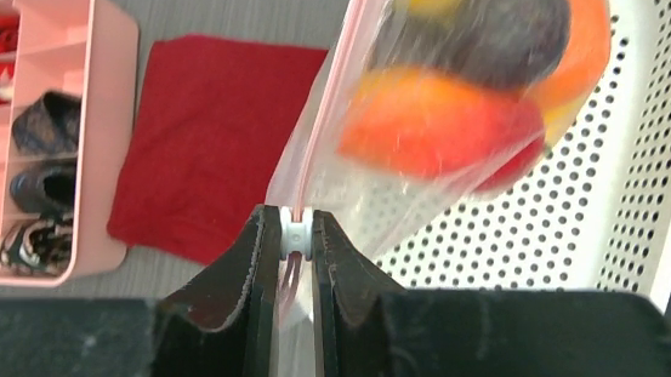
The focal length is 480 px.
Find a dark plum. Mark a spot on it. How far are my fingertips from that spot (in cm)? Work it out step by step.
Where the fingertips would meet: pixel (294, 217), depth ~ 14.9 cm
Dark plum: pixel (513, 17), depth ~ 21.1 cm
Forward = object depth - fingertip depth = 21.1 - 14.9 = 6.2 cm
Right of the fingertips ~ 9.6 cm
Down from the fingertips ~ -8.1 cm
Total distance = sqrt(forward**2 + right**2 + down**2) = sqrt(6.2**2 + 9.6**2 + (-8.1)**2) = 14.0 cm
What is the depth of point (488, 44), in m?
0.21
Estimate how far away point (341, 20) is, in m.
0.46
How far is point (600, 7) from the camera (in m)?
0.22
